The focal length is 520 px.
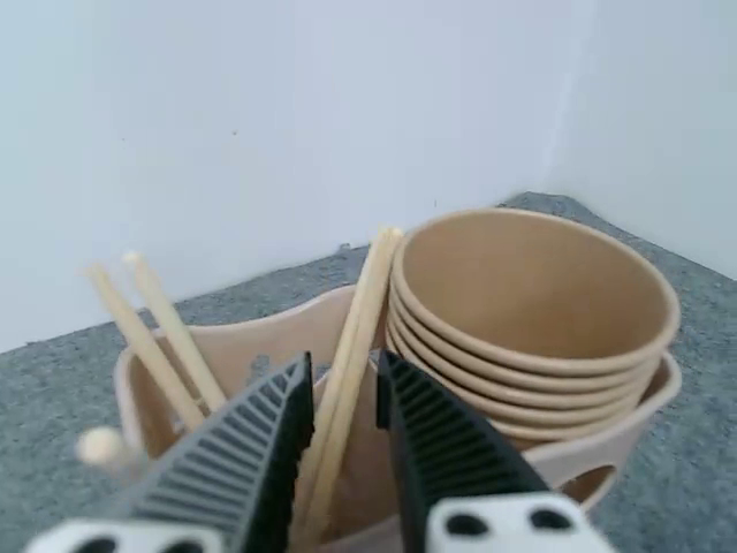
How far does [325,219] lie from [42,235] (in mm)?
260

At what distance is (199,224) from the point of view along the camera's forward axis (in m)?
0.481

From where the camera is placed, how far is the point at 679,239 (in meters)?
0.621

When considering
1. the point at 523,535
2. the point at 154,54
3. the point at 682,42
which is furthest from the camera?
the point at 682,42

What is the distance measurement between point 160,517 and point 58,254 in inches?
16.17

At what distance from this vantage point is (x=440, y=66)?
21.55 inches

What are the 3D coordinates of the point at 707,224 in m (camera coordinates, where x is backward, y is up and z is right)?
(-0.588, 0.052, 0.393)

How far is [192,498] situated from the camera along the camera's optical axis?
82 millimetres

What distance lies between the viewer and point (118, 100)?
393 mm

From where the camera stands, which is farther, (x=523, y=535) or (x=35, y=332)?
(x=35, y=332)

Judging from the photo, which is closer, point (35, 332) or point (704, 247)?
point (35, 332)

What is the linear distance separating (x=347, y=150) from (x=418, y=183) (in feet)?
0.379

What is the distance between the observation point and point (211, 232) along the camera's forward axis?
0.491 metres

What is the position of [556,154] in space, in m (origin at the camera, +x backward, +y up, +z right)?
(-0.727, 0.159, 0.278)

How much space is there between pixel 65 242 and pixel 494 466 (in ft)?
1.402

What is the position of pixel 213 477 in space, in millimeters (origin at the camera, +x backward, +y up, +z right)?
(-86, -34, -23)

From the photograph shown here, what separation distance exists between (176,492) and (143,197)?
0.399 meters

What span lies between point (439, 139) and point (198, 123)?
278 mm

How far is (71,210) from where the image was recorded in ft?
1.361

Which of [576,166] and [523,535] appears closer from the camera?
[523,535]

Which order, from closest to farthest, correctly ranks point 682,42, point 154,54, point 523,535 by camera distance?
point 523,535
point 154,54
point 682,42

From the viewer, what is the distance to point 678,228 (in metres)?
0.618

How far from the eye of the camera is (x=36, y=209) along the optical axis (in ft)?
1.314
